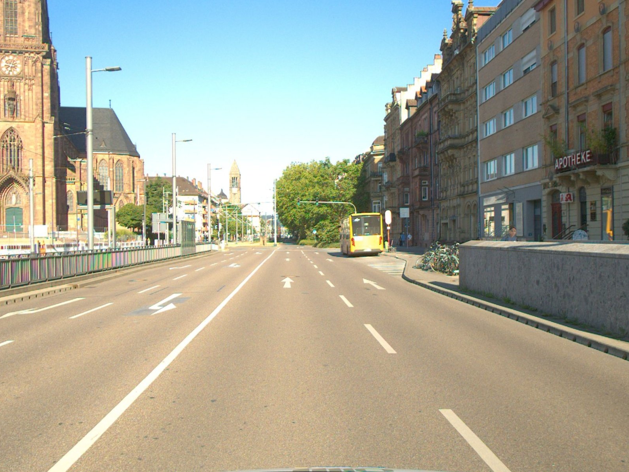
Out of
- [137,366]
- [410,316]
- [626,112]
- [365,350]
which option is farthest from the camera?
[626,112]

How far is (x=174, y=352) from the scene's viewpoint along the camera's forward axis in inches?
344

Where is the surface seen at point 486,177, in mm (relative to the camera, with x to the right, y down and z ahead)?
(14316, -4624, 52801)

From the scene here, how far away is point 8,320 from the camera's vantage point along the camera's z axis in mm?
13477

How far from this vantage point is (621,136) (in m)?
30.6

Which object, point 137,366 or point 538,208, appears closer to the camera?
point 137,366

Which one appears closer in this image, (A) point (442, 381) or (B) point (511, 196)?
(A) point (442, 381)

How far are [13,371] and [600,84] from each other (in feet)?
106

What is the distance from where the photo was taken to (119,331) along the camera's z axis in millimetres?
11105

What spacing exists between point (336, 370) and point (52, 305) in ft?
36.7

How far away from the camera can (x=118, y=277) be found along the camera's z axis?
27921 mm

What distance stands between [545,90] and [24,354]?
37183mm

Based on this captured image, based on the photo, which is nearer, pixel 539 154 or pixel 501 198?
pixel 539 154

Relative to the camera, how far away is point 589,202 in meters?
34.2

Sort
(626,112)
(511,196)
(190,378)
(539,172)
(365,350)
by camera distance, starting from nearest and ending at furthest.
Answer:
1. (190,378)
2. (365,350)
3. (626,112)
4. (539,172)
5. (511,196)

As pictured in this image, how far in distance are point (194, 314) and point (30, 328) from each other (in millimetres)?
3124

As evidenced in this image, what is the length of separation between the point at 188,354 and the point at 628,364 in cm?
575

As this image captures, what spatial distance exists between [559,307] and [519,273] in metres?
2.09

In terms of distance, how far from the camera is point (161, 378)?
7.14 metres

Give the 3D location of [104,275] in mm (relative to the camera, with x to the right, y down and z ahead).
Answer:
(-9118, 1621, 27457)

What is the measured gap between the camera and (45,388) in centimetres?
675

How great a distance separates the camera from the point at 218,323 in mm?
11781

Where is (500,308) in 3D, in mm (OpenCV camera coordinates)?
(4020, 1494, 13741)
